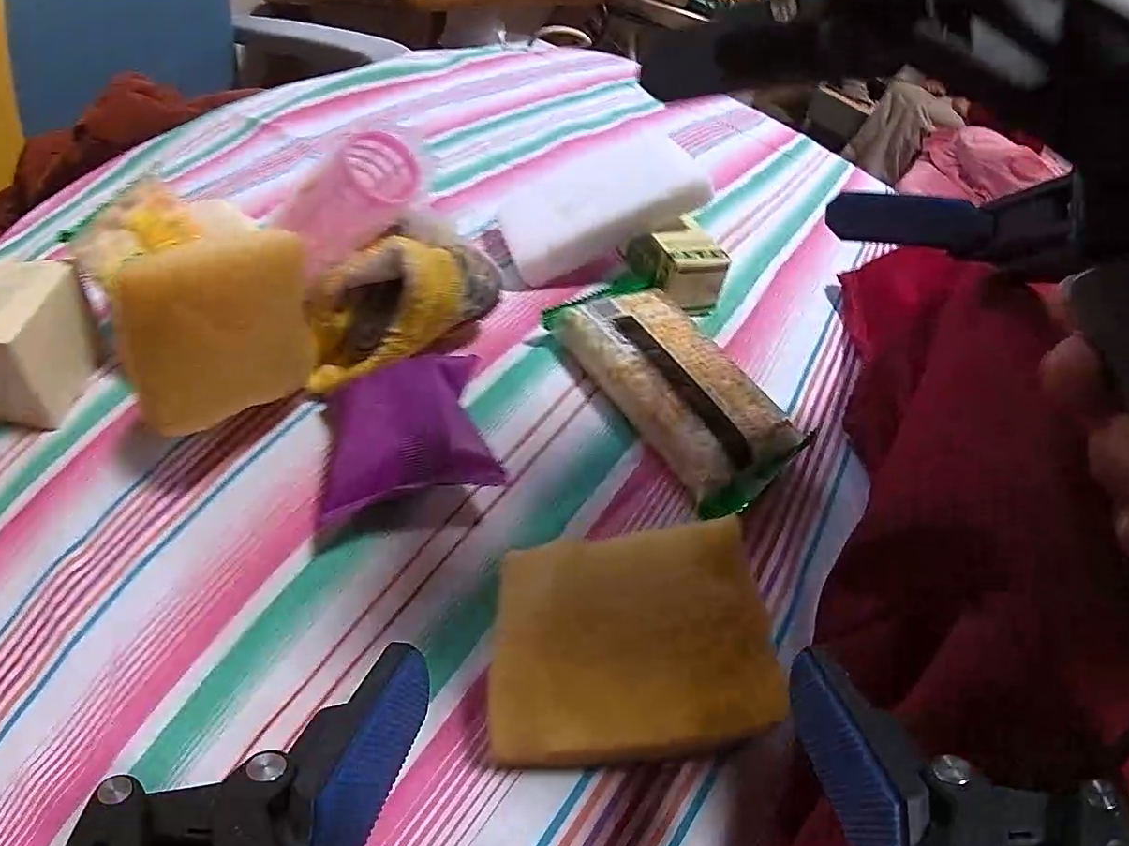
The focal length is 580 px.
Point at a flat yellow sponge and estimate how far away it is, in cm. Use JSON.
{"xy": [630, 657], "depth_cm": 13.6}
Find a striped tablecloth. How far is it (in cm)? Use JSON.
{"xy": [153, 587], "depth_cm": 14.0}
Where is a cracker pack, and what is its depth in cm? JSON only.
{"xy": [677, 390], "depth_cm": 20.6}
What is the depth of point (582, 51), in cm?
54.4
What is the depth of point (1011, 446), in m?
0.120
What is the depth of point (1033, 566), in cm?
10.3
